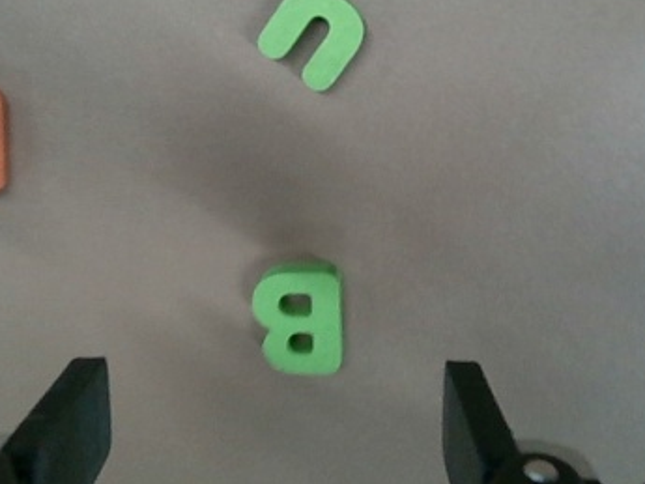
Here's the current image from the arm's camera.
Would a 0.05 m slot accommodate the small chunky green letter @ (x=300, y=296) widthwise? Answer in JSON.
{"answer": true}
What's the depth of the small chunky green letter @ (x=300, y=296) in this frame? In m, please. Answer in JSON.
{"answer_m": 0.213}
